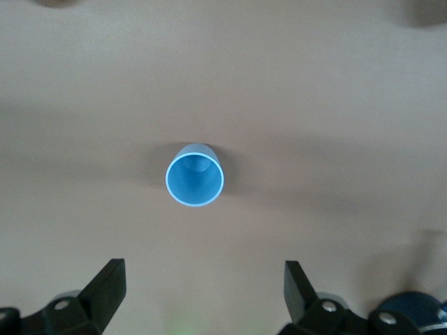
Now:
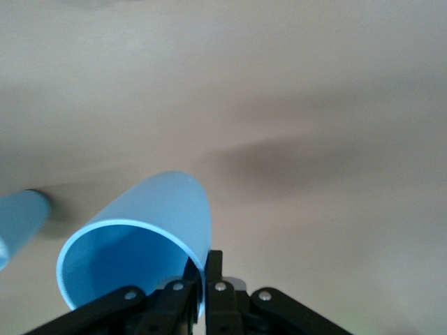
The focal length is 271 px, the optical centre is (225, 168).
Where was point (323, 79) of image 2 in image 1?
[170, 112]
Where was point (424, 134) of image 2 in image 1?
[242, 176]
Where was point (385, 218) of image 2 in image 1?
[208, 234]
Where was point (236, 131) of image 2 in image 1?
[98, 131]
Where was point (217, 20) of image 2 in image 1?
[97, 44]
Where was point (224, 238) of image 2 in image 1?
[75, 216]
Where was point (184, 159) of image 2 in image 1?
[52, 141]
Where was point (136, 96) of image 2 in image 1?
[21, 79]
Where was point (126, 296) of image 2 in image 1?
on the gripper
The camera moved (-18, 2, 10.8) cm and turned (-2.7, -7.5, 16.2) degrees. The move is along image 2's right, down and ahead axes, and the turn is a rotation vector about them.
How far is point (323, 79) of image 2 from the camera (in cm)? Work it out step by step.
Same point in image 1: (170, 112)
Lens distortion: small
With the camera's turn undone = (170, 112) rotated by (2.7, 7.5, -16.2) degrees = (190, 113)
Shift in x = 190 - 323 = -133 px
Pixels from centre = 190 - 225 = -35 px
Depth = (focal length × move right - pixels from centre × move ahead) / shift = (271 × (-18) - (-35) × 10.8) / (-133) = (-4878 - (-378)) / (-133) = -4500 / (-133) = 33.8 cm
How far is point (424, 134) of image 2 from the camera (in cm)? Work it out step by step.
Same point in image 1: (242, 176)
Lens distortion: small
With the camera's turn undone = (242, 176) rotated by (2.7, 7.5, -16.2) degrees = (277, 153)
Shift in x = 277 - 424 = -147 px
Pixels from centre = 277 - 225 = 52 px
Depth = (focal length × move right - pixels from centre × move ahead) / shift = (271 × (-18) - 52 × 10.8) / (-147) = (-4878 - 561.6) / (-147) = -5439.6 / (-147) = 37.0 cm
